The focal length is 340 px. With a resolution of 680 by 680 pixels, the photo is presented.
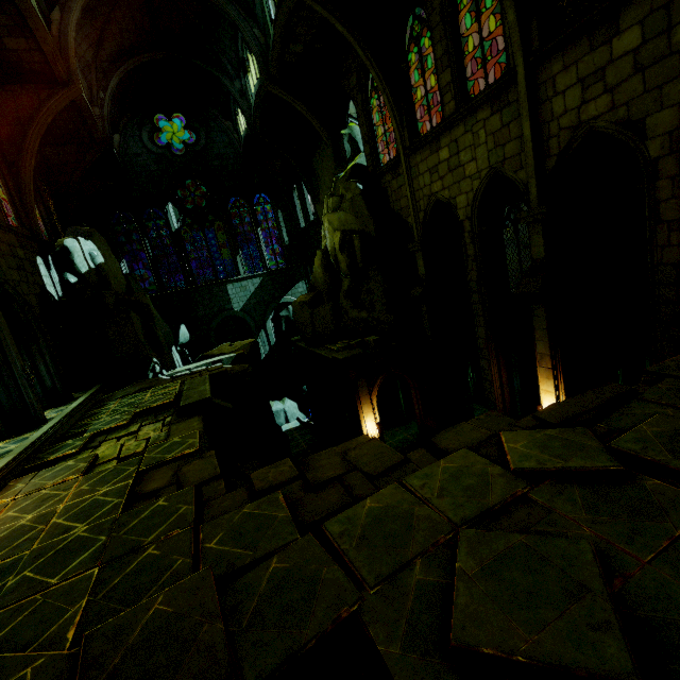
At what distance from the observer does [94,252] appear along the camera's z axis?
1658 cm

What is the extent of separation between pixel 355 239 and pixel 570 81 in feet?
32.5

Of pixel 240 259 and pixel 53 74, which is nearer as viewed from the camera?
pixel 53 74

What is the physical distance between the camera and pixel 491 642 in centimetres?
242

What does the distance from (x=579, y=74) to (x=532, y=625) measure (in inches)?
444

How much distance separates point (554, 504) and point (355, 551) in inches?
86.6

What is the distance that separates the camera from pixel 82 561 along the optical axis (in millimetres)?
4340

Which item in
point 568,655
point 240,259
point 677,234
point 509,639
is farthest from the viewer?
point 240,259

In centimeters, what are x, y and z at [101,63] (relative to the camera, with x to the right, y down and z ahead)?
(-1380, -1601, 1967)

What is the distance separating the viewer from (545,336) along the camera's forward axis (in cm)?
1057

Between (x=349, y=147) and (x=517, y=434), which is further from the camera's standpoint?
(x=349, y=147)

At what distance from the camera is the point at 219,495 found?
5.43 meters

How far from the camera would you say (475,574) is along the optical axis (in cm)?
294

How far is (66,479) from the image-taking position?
22.5ft

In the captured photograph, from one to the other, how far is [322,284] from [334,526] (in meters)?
15.6

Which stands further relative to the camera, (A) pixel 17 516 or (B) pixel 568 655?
(A) pixel 17 516

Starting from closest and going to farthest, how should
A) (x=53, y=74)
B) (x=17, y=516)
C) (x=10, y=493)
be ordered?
(x=17, y=516), (x=10, y=493), (x=53, y=74)

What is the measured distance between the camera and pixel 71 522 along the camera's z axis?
5.35m

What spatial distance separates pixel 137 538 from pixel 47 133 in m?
24.0

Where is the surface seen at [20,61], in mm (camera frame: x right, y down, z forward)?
(-12787, -11170, 13617)

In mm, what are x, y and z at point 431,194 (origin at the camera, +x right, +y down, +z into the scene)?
(3810, -6012, 14094)

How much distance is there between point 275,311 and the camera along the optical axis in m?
31.4

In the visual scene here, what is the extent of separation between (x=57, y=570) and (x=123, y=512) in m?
1.18
